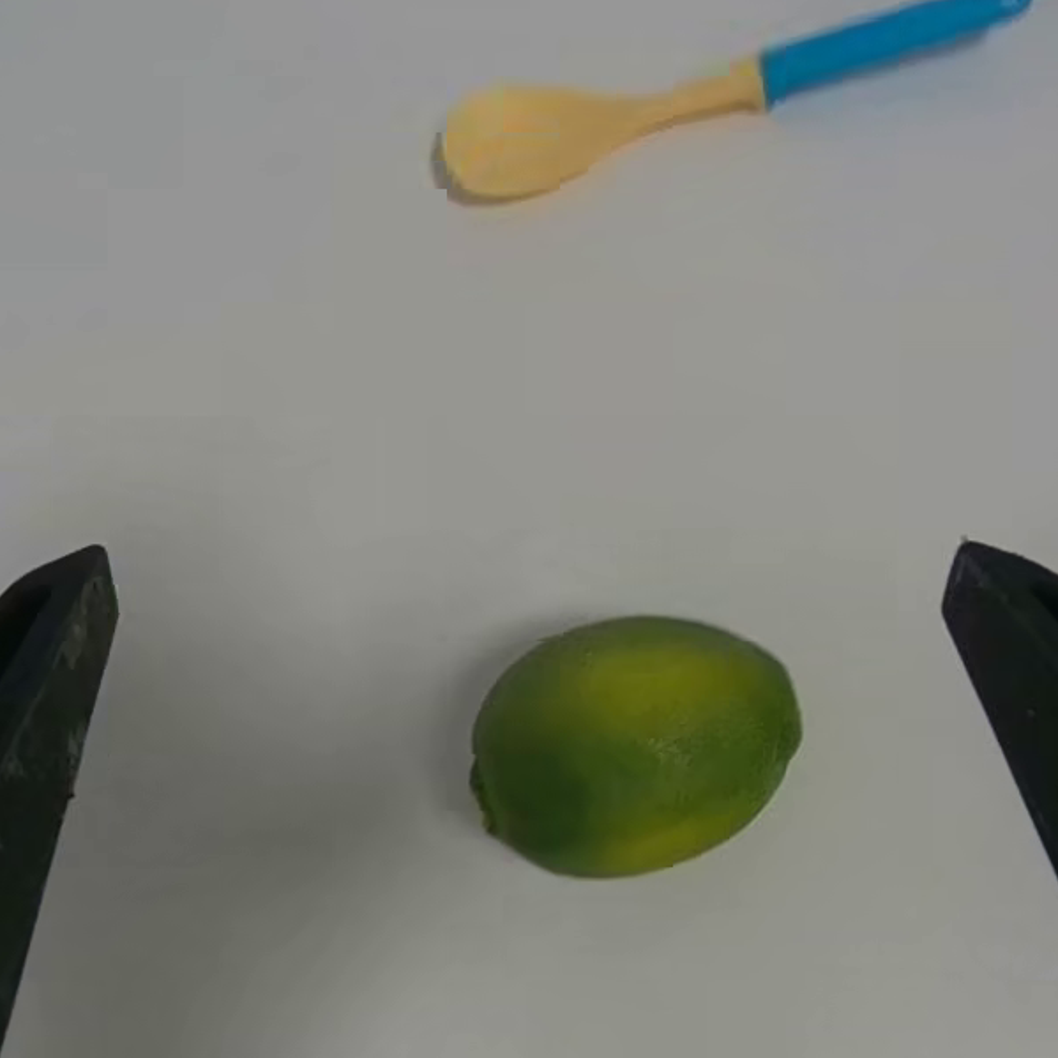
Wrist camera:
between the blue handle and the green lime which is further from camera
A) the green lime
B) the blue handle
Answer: B
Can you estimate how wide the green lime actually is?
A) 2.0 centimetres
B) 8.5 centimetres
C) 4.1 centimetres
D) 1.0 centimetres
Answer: B
